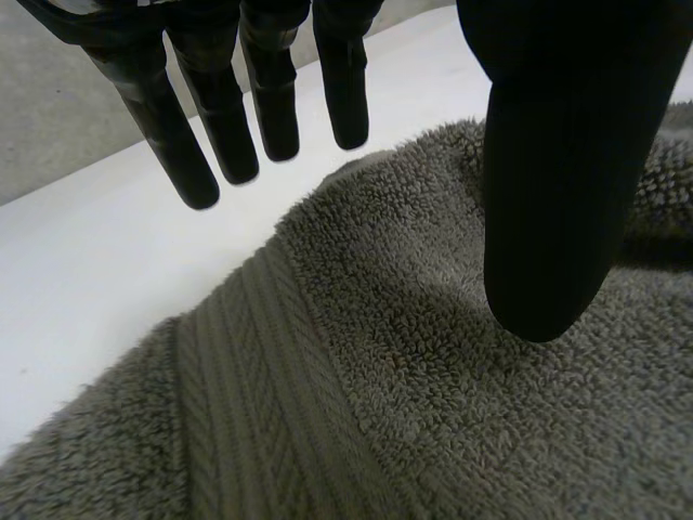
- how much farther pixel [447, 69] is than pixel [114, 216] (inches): 3.7
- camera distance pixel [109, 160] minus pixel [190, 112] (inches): -3.2
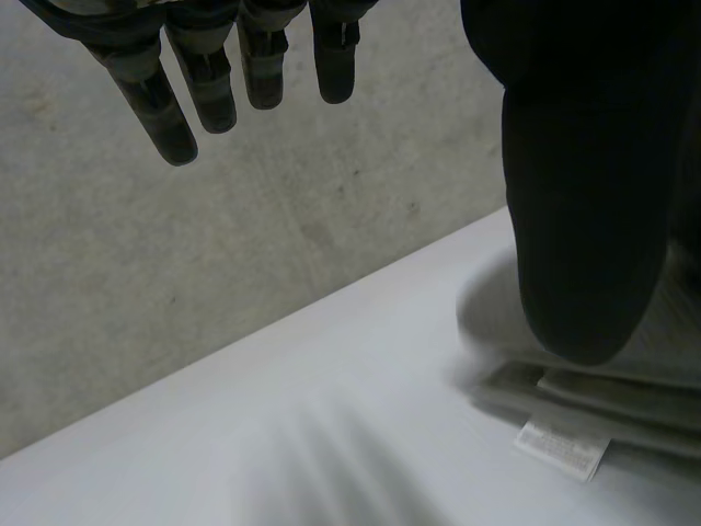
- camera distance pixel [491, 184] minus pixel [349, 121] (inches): 4.3
